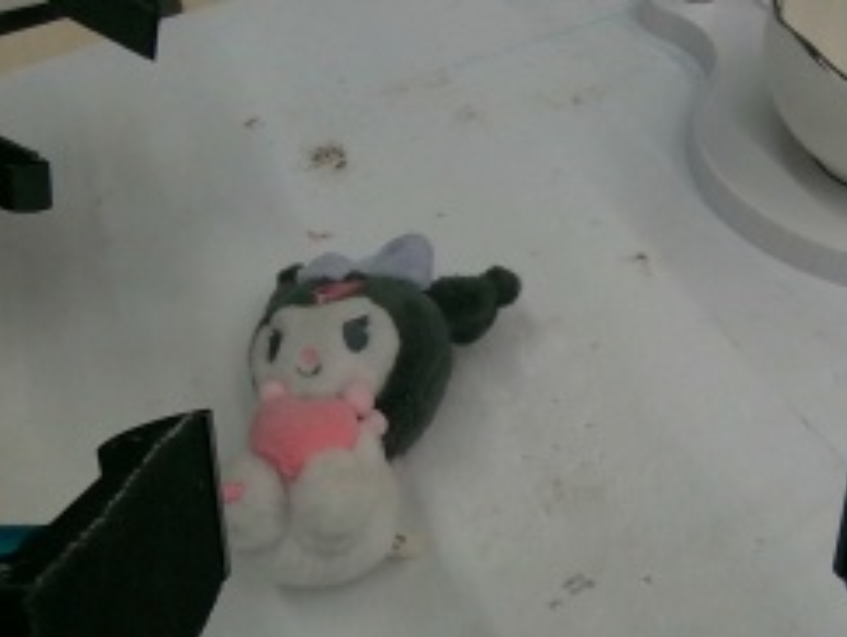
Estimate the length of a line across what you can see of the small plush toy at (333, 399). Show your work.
Actual size ≈ 5.5 cm
Opposite edges: (251, 362), (414, 436)
Size in pixels = √((414 - 251)² + (436 - 362)²) = 179 px
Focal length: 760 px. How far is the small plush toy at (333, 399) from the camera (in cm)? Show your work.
Distance = focal length × actual size / size in pixels = 760 × 5.5 / 179 = 23.4 cm
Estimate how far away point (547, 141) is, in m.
0.358
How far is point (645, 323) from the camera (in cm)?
28.7
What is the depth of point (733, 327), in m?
0.283
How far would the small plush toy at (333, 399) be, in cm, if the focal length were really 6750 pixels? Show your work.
Distance = focal length × actual size / size in pixels = 6750 × 5.5 / 179 = 207.4 cm
